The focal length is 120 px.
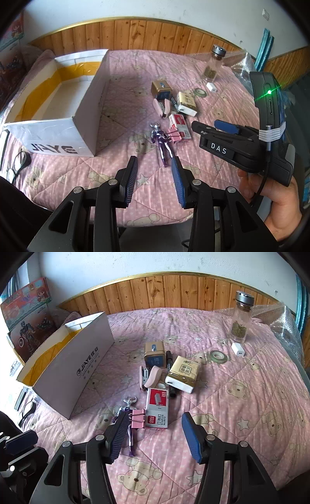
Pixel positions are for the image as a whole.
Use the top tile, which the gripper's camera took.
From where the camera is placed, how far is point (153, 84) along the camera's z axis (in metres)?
0.344

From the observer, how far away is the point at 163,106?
1.049 feet

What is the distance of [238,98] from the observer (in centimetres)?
47.5

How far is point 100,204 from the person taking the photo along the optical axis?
0.055 m

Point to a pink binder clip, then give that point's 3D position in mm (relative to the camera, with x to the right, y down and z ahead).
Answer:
[175, 136], at (48, 16, 259)

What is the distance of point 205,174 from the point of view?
0.237 m

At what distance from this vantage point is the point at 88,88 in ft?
0.573

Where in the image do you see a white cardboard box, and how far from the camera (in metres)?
[58,136], 0.154 metres

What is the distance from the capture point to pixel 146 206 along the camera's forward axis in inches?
7.34

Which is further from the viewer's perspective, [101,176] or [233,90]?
[233,90]

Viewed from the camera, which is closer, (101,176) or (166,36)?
(101,176)

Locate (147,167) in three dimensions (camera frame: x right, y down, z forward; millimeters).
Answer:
(-12, 79, 234)

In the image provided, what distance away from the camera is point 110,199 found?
0.200 ft

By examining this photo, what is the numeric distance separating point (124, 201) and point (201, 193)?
50 millimetres

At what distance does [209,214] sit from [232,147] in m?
0.076

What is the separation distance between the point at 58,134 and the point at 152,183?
0.633ft

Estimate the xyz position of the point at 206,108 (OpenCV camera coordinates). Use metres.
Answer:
(0.181, -0.067, 0.374)

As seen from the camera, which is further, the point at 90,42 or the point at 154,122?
the point at 90,42

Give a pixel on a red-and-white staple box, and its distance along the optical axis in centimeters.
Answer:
(179, 125), 28.2 centimeters

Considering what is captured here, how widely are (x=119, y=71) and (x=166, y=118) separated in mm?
309
